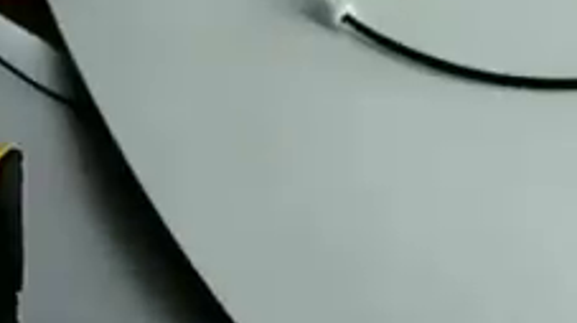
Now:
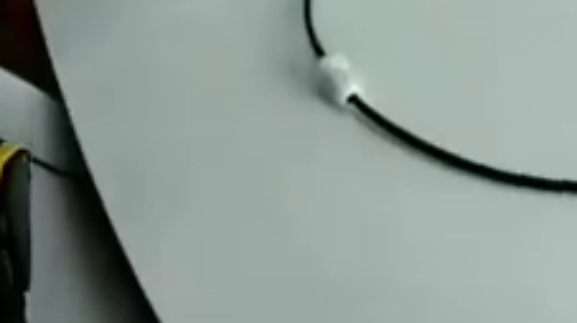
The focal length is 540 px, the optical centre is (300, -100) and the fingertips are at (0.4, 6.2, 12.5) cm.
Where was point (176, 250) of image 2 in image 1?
[182, 172]
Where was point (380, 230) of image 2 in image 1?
[378, 130]
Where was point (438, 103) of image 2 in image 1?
[425, 20]
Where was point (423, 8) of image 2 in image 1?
out of view
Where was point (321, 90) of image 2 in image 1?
[315, 13]
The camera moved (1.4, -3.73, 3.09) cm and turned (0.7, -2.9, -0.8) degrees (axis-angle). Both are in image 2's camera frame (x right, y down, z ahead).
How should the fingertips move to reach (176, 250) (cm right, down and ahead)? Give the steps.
In image 1: (182, 172)
Lens distortion: too large to triangulate
Depth ~ 24.2 cm
Right of the camera ~ -6.7 cm
Down from the camera ~ 18.9 cm
From the fingertips = (right, down, depth) - fingertips = (-6.7, 18.9, 24.2) - (0.4, 6.2, 12.5) = (-7.1, 12.7, 11.7) cm
Between the fingers? no
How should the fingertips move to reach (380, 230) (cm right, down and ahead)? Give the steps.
In image 1: (378, 130)
Lens distortion: too large to triangulate
Depth ~ 23.2 cm
Right of the camera ~ 4.0 cm
Down from the camera ~ 16.5 cm
From the fingertips = (right, down, depth) - fingertips = (4.0, 16.5, 23.2) - (0.4, 6.2, 12.5) = (3.6, 10.3, 10.7) cm
Between the fingers? no
